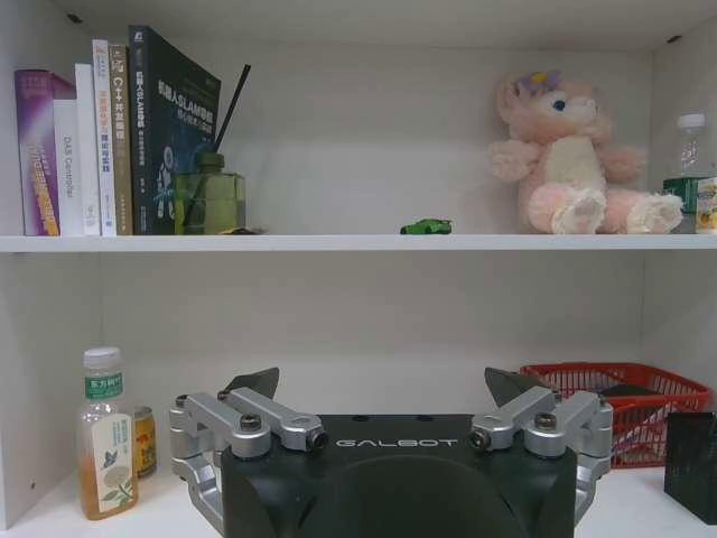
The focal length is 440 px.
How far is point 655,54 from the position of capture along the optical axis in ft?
2.53

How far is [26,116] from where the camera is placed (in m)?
0.54

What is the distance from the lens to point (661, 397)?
626 millimetres

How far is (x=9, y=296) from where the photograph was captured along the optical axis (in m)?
0.53

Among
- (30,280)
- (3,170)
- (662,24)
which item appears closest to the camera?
(3,170)

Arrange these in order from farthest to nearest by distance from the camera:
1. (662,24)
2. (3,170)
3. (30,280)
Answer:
(662,24) → (30,280) → (3,170)

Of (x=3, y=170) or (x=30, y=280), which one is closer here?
(x=3, y=170)

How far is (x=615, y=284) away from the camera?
80.9cm

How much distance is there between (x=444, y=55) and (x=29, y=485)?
883mm

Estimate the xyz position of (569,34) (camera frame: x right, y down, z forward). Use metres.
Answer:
(0.337, -0.389, 0.703)

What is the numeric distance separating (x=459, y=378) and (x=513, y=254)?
24.2cm

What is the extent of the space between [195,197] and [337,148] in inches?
10.18

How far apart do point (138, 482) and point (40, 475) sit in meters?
0.12

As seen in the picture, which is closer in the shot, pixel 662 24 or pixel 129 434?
pixel 129 434

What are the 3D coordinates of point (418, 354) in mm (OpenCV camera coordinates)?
(105, 142, 790)

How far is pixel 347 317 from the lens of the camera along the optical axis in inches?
30.57

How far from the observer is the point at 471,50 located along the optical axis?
75.4 centimetres

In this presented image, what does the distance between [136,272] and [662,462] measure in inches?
34.86

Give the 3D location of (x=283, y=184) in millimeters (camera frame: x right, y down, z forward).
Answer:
(-130, -155, 752)

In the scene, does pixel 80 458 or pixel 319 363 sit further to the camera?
pixel 319 363

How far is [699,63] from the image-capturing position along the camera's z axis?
0.69m

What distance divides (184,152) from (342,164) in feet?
0.83

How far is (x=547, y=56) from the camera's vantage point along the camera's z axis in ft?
2.50
